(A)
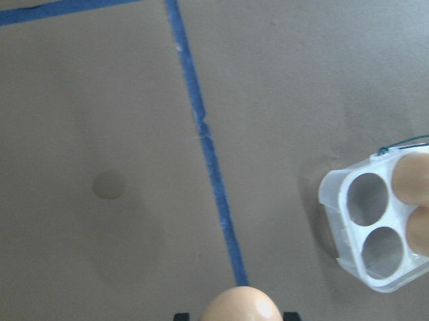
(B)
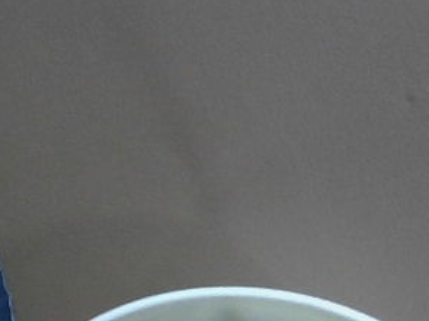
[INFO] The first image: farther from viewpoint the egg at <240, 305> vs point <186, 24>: point <186, 24>
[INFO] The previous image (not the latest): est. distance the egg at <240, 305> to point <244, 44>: 20.2 cm
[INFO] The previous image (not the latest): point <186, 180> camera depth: 24.8 cm
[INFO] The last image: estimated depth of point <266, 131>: 18.2 cm
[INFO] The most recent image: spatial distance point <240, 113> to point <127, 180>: 3.5 cm
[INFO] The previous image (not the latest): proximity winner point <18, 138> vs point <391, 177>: point <18, 138>
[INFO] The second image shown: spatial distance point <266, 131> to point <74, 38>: 5.7 cm
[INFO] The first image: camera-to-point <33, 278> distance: 21.7 cm
